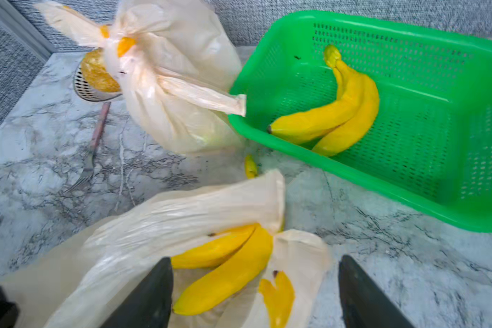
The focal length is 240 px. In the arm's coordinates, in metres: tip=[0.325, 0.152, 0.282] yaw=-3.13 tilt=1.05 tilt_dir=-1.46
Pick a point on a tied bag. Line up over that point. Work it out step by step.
Tied bag: at (178, 77)
Spot straight below the gripper: (290, 294)
Gap right in the picture ~ -0.113 m
Gap up in the picture ~ 0.205 m
Picture right, in the arm's axes = (cos(yaw), sin(yaw)) = (cos(-3.13), sin(-3.13)) = (-1.000, -0.012)
Picture up, in the arm's axes = (-sin(yaw), cos(yaw)) = (0.012, -1.000)
Move = gap right * picture right + gap up * picture up = -0.113 * (-1.000, -0.012) + 0.205 * (0.012, -1.000) = (0.115, -0.204) m
New position = tip + move = (0.325, 0.152) + (0.115, -0.204) = (0.440, -0.052) m
Length of the move = sqrt(0.115**2 + (-0.204)**2) = 0.234 m
Already lined up (within 0.02 m)? 0.234 >= 0.02, so no
